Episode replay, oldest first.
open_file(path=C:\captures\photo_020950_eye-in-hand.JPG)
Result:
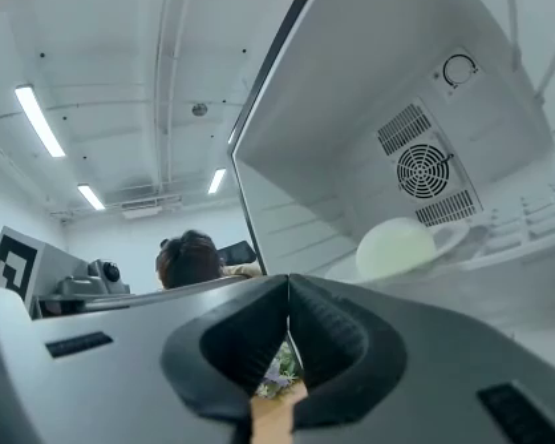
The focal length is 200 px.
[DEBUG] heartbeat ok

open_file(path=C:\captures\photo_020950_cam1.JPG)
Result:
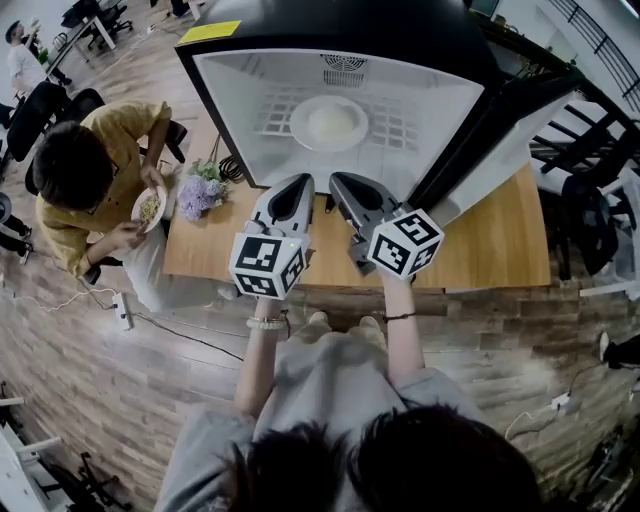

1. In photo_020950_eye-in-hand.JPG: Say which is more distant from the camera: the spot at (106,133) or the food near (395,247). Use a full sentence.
Between the spot at (106,133) and the food near (395,247), the object deeper in the scene is the spot at (106,133).
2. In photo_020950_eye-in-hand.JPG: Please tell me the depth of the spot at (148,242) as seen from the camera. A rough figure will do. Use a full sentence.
The estimated depth of the spot at (148,242) from the camera is 4.3 meters.
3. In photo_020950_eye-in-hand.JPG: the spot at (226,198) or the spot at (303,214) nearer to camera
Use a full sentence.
Between the spot at (226,198) and the spot at (303,214), the one closer to the camera is the spot at (303,214).
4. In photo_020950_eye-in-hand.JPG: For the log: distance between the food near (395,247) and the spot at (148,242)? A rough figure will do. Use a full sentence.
As the crow flies, the food near (395,247) to the spot at (148,242) is 5.2 meters.
